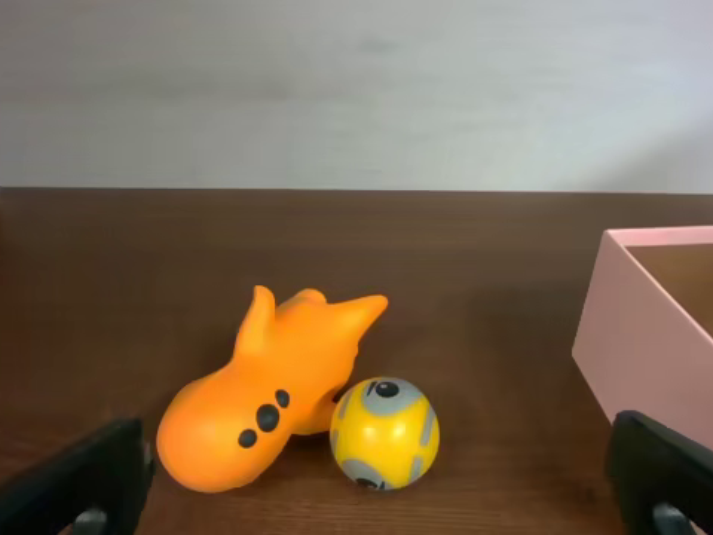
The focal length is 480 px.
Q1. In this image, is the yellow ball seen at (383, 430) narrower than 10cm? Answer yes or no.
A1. Yes.

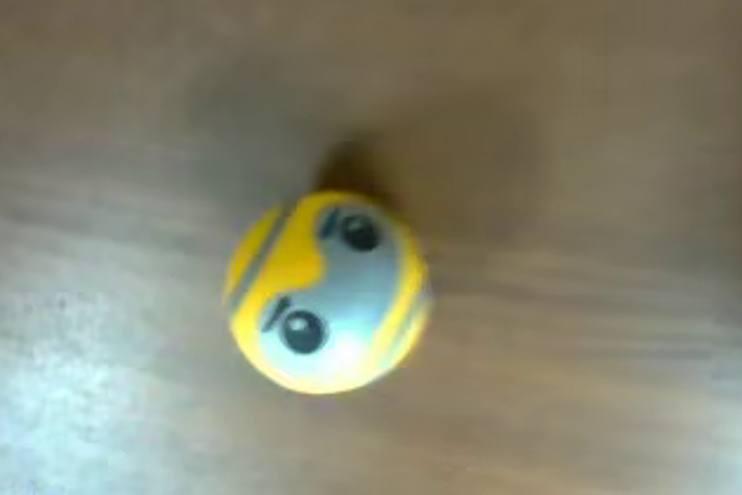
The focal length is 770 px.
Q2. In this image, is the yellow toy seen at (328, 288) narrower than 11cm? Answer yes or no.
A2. Yes.

